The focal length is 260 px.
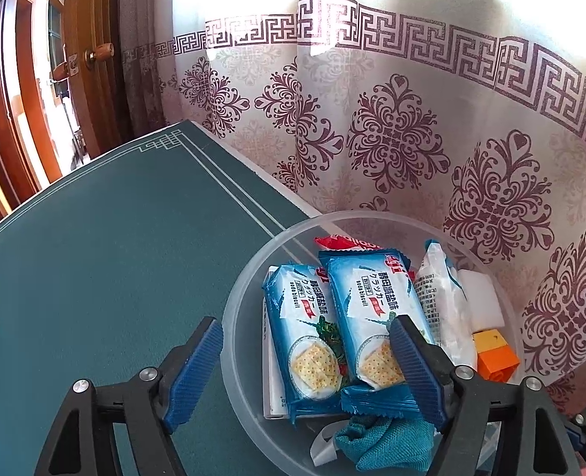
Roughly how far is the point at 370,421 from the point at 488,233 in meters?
0.182

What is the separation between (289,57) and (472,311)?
0.387 m

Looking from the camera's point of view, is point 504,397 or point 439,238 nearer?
point 504,397

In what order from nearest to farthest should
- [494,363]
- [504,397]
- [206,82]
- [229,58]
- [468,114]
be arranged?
[504,397] < [494,363] < [468,114] < [229,58] < [206,82]

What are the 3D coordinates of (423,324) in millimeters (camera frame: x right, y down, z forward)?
(65, 43, 115)

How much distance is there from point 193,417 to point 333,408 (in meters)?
0.096

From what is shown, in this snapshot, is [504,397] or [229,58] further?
[229,58]

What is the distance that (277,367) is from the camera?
13.4 centimetres

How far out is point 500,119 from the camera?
131 mm

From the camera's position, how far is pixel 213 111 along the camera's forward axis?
0.386m

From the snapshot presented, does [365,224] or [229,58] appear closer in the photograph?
[365,224]

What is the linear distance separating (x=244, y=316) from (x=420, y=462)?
0.455 feet

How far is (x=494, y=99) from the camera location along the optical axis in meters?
0.131

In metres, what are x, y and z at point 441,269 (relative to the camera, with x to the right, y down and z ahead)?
(0.097, 0.020, 0.153)

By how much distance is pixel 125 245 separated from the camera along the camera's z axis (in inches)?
9.45

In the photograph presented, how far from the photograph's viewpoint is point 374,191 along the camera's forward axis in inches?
12.69

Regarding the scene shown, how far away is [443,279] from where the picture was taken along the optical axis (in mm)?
149

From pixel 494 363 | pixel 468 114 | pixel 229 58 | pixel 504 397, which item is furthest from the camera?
pixel 229 58

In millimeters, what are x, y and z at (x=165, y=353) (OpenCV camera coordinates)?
(-97, 84, 167)

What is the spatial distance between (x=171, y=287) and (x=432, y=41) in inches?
12.80

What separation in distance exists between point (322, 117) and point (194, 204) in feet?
0.549

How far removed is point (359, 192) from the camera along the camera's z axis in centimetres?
32.8

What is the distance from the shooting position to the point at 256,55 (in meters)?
0.311
